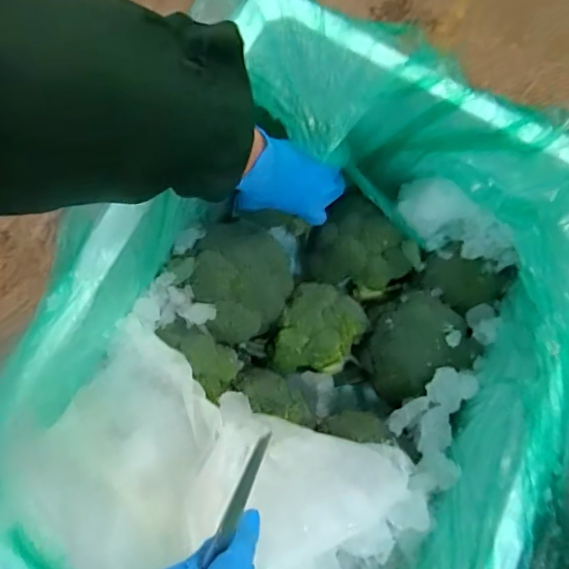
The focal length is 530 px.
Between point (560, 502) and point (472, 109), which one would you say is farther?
point (472, 109)

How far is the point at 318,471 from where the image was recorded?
1.592 ft

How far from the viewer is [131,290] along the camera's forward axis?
19.79 inches

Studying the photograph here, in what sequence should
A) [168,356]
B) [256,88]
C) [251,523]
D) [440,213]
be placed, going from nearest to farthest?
[251,523]
[256,88]
[168,356]
[440,213]

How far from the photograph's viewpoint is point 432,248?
0.596m

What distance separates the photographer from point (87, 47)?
27.7 cm

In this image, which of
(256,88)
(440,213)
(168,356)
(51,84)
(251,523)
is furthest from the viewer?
(440,213)

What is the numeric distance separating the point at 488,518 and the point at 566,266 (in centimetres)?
21.5

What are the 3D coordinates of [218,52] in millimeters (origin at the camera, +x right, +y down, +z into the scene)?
(-49, -170, 389)

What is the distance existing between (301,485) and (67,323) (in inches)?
9.56

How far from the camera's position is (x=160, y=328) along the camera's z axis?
0.542 metres

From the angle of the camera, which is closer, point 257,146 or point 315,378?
point 257,146

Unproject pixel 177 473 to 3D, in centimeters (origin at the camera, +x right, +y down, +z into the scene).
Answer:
(-9.6, 16.9, 47.7)

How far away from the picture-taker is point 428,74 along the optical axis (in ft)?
1.579

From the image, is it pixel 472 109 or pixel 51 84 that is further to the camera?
pixel 472 109

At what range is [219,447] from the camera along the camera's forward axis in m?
0.493

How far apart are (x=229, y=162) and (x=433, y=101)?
0.211 meters

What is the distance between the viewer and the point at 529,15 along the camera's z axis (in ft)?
4.186

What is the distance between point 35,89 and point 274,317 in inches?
14.92

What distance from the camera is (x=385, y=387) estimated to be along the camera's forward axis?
580 millimetres

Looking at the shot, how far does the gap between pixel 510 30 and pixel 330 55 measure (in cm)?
102.7

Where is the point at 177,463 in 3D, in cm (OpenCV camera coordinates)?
(-9.7, 16.1, 48.1)

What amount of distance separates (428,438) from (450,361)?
0.266 ft
